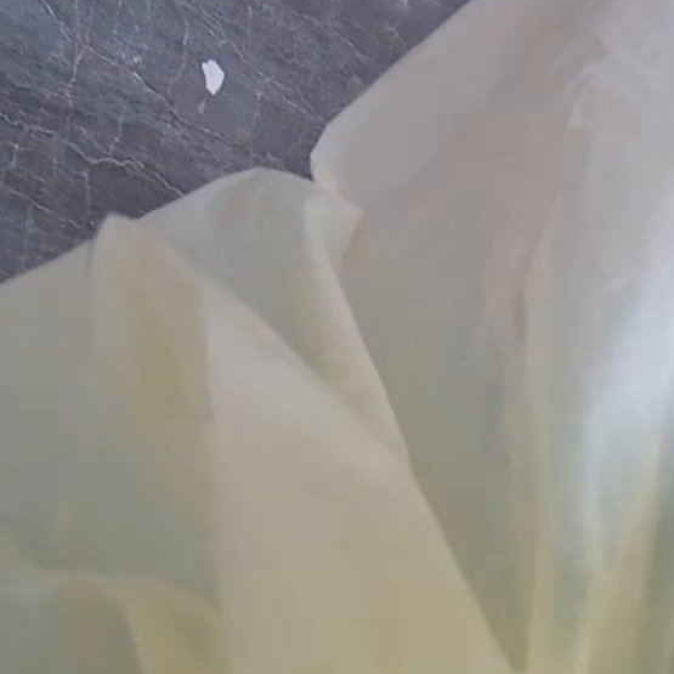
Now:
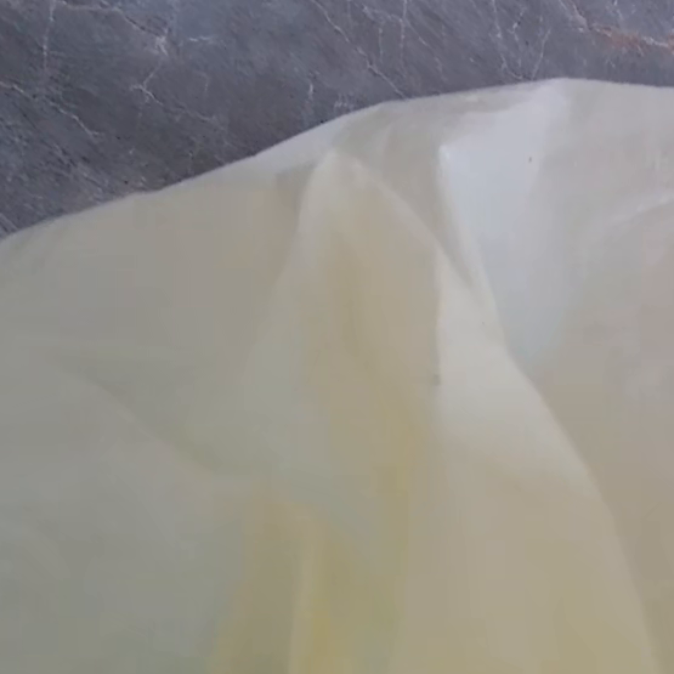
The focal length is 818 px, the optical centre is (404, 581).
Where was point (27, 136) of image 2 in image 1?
[341, 45]
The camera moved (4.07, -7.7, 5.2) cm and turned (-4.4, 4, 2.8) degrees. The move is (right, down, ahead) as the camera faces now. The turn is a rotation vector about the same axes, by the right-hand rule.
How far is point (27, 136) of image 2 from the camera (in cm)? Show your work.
Match in image 1: (341, 45)
Lens distortion: small, but non-square pixels can throw off triangulation
Depth by eye ~ 18.3 cm
